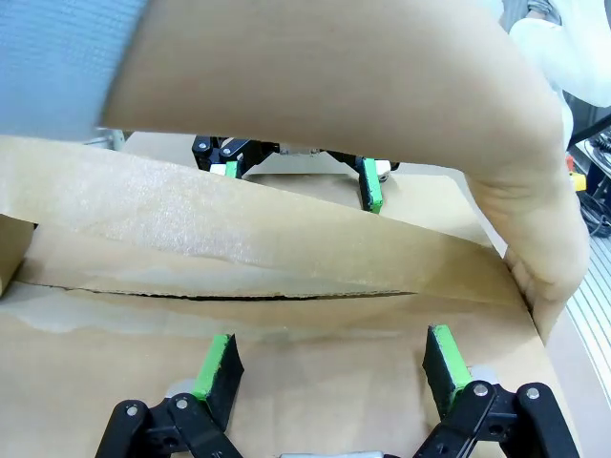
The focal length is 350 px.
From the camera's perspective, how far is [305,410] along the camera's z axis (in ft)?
0.521

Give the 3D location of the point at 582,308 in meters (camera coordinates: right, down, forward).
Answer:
(0.463, 0.124, 0.437)

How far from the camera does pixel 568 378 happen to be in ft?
0.762

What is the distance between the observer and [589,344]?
1.253ft

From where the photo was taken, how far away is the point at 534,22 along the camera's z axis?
0.437 m

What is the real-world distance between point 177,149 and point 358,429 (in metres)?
0.495

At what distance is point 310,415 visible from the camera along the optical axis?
15.7cm

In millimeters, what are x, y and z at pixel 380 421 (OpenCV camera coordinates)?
(39, 98, 160)

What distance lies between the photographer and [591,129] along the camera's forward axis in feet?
1.987

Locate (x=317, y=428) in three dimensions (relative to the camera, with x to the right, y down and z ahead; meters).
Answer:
(0.006, 0.096, 0.153)

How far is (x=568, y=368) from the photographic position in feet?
0.786

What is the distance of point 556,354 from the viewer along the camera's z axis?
0.254 meters

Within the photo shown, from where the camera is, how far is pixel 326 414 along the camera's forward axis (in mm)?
157
